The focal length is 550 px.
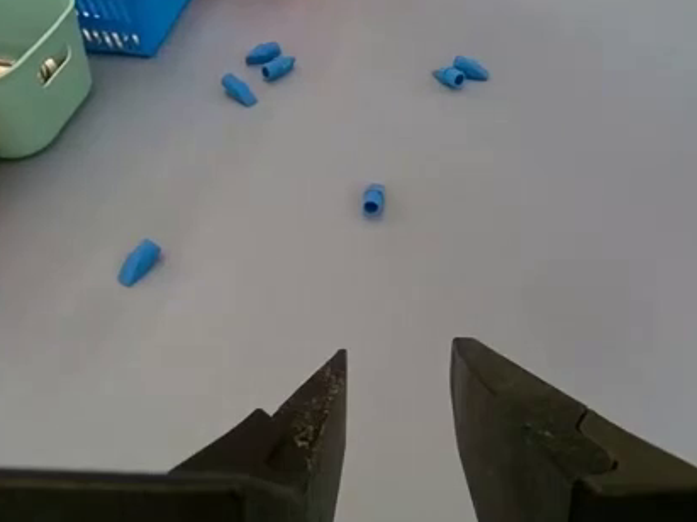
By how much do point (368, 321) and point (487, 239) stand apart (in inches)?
3.17

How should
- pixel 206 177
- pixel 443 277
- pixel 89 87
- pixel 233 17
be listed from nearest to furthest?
pixel 443 277, pixel 206 177, pixel 89 87, pixel 233 17

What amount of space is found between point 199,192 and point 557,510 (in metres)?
0.274

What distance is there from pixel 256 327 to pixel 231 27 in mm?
250

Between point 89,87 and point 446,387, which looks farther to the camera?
point 89,87

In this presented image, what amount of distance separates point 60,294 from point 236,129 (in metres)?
0.141

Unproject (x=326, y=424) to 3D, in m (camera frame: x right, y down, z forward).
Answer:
(-0.003, 0.021, 0.071)

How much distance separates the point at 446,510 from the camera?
0.213m

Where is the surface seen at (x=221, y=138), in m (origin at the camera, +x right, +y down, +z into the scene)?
(-0.077, -0.074, 0.331)

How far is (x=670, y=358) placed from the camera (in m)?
0.253

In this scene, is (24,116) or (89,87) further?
(89,87)

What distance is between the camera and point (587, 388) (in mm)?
244

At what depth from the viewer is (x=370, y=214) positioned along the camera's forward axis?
0.299 metres

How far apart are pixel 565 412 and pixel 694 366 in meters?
0.219

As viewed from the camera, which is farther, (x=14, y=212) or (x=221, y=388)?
(x=14, y=212)

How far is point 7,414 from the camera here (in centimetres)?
23.0

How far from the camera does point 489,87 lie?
36.4 cm

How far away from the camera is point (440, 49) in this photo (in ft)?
1.271

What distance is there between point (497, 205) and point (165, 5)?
10.36 inches

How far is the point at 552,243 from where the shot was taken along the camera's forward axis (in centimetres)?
29.0

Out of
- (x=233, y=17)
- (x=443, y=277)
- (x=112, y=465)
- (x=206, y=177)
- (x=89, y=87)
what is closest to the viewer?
(x=112, y=465)

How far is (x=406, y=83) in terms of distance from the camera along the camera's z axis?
364 mm

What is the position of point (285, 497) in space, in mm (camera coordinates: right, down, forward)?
(-6, 21, 48)
